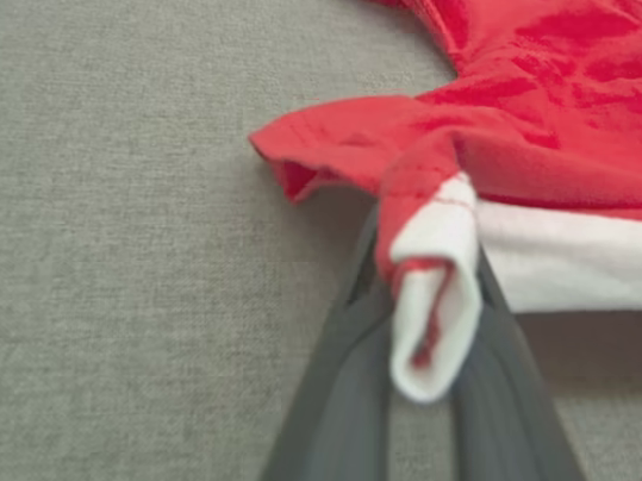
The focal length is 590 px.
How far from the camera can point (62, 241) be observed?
16.6cm

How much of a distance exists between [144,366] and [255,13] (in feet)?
0.573

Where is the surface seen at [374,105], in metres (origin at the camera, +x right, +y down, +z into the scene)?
(0.017, -0.044, 0.187)

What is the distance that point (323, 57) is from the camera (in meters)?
0.241

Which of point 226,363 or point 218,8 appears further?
point 218,8

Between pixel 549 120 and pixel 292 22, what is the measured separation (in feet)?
0.404

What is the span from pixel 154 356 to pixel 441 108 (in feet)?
0.362

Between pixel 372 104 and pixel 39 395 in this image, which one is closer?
pixel 39 395

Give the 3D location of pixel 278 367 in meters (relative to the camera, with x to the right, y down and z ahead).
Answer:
(-0.010, 0.030, 0.148)

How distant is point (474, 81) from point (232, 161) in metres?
0.098

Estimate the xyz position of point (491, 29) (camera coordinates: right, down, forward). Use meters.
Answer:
(0.076, -0.095, 0.247)

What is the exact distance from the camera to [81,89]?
0.209m

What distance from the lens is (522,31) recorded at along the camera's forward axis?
245 millimetres

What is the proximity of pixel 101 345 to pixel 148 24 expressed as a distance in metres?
0.149

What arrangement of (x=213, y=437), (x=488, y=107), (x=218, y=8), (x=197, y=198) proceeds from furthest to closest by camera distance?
(x=218, y=8), (x=488, y=107), (x=197, y=198), (x=213, y=437)

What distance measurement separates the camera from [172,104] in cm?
20.8

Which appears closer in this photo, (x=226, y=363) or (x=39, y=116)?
(x=226, y=363)

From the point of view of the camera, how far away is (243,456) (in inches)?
5.30

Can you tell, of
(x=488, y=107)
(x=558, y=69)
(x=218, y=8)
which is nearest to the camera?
(x=488, y=107)

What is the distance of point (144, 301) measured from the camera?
0.157 meters

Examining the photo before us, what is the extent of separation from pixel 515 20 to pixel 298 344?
0.603 feet

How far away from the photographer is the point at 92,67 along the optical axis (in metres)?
0.219

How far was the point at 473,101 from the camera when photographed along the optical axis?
218mm
